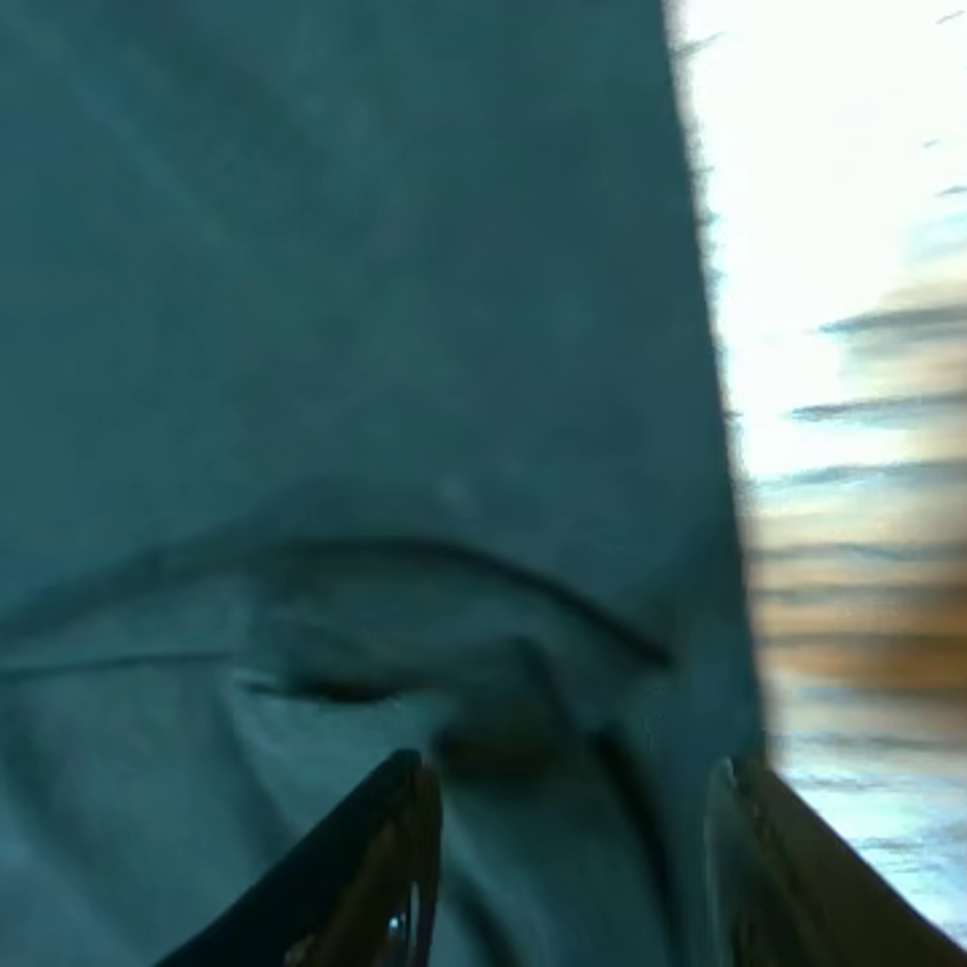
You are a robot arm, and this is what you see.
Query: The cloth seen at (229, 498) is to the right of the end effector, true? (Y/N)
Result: N.
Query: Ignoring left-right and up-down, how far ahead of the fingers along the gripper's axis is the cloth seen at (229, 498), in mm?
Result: 56 mm.
